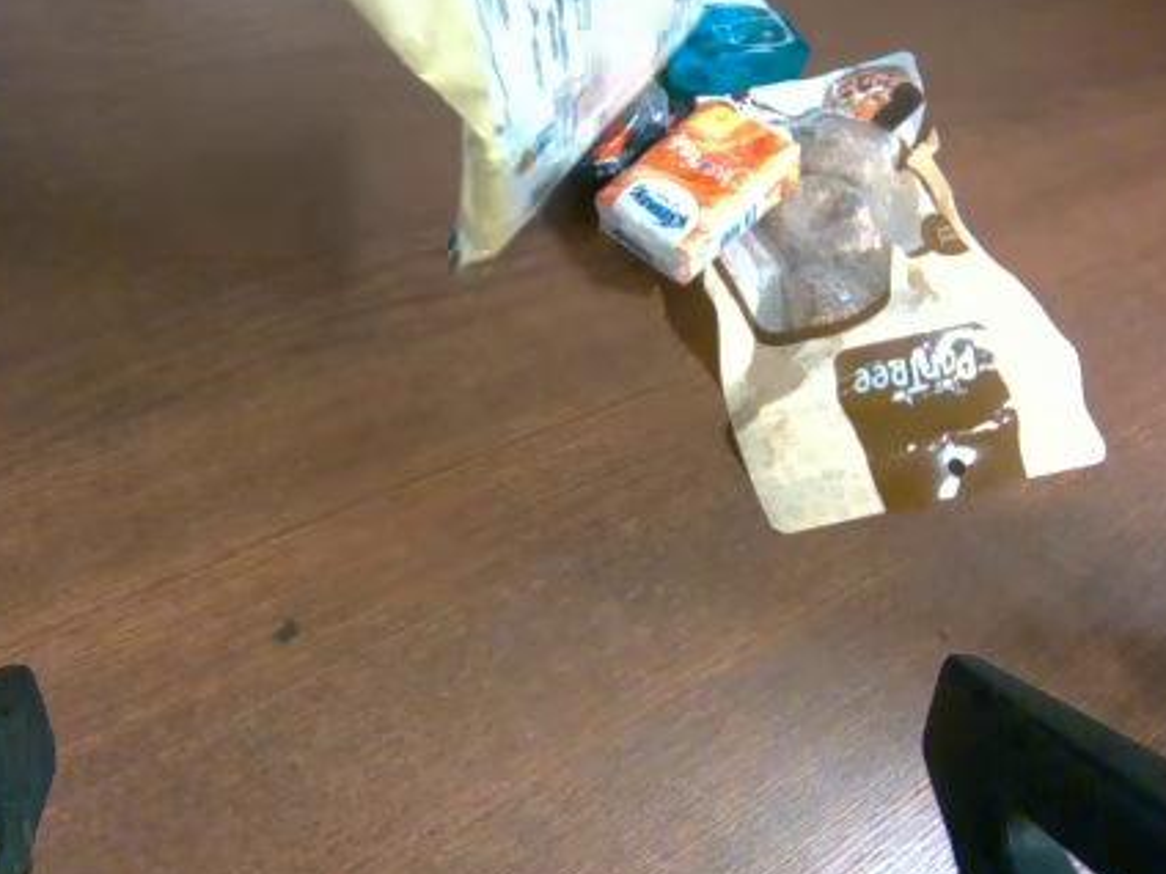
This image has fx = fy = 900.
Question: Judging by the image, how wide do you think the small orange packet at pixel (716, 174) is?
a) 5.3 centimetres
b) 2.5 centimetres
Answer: a)

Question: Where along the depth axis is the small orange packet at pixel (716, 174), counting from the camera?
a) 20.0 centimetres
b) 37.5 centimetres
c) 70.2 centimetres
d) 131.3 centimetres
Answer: b)

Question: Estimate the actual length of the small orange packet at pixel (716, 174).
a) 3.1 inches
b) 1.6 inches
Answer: a)

